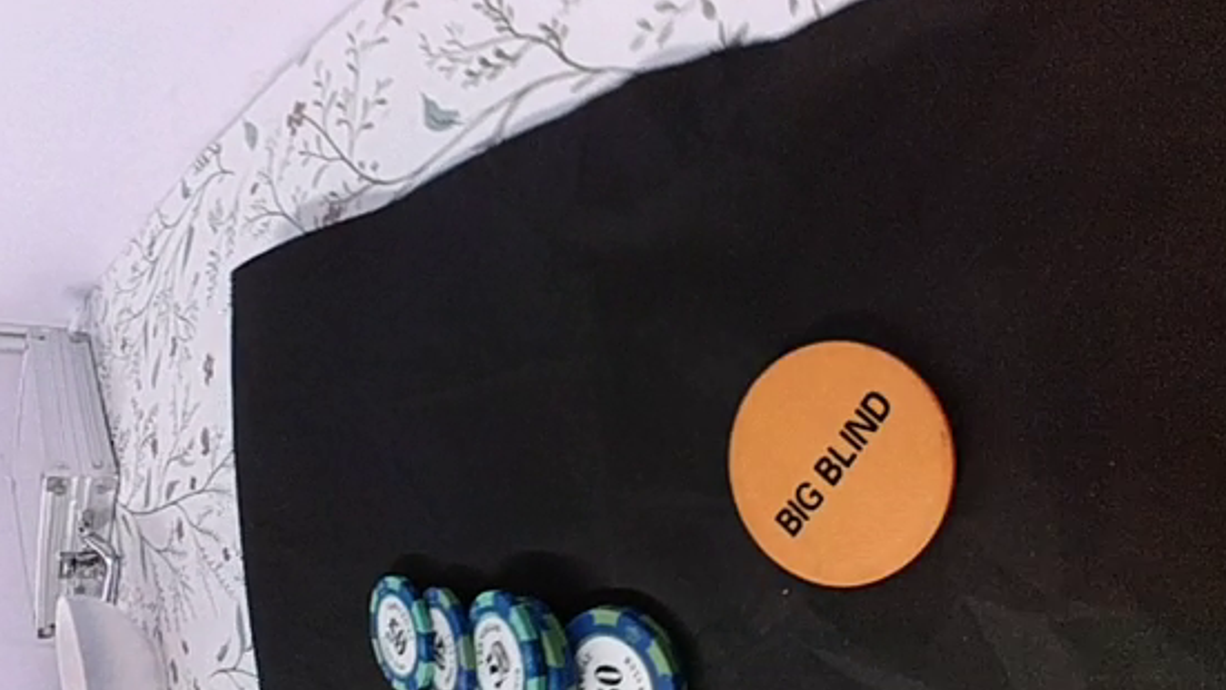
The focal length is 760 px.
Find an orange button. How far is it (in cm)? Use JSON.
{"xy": [839, 439], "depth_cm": 14.3}
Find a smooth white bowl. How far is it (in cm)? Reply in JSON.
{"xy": [107, 668], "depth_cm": 37.6}
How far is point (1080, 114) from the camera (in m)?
0.114
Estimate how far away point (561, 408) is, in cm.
19.5
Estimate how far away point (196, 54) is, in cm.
31.6
